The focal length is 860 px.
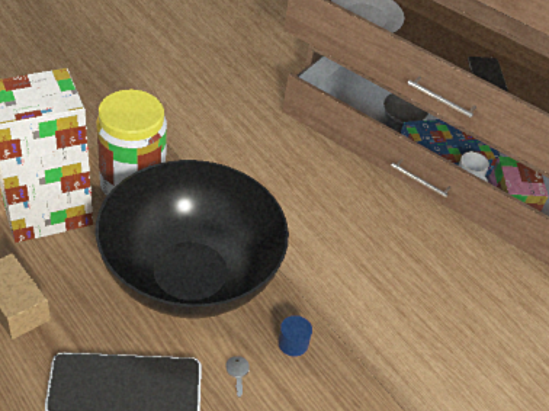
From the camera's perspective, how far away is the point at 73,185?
0.90 m

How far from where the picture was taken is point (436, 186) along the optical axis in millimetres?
2127

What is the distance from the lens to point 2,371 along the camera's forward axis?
0.82m

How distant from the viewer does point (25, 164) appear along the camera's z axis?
0.85 metres

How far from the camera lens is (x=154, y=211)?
948 millimetres

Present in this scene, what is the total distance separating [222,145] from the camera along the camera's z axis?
87.57 inches

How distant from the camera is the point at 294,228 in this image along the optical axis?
81.14 inches
